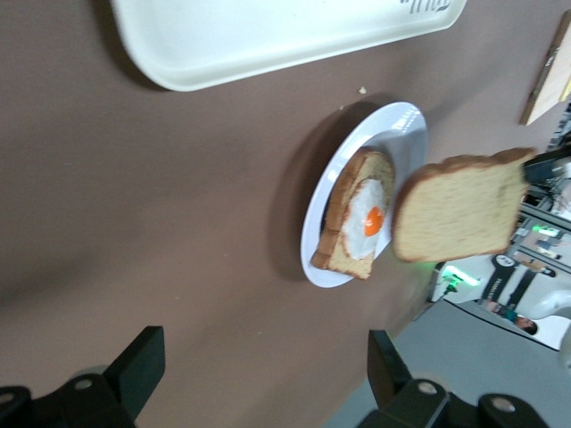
Prompt: To bring the fried egg over to the plate @ (x=393, y=129), does the robot need to move it down or up in the image?
Response: up

Prompt: Is the gripper located left or right of the plate @ (x=393, y=129) in the camera view?
Response: left

Prompt: Picture the gripper moving 400 millimeters forward the way it points: would its fingertips end up short of the fried egg? True or false?
Response: false

Prompt: For the gripper to line itself up with the fried egg, does it need to move left or right?
Response: right

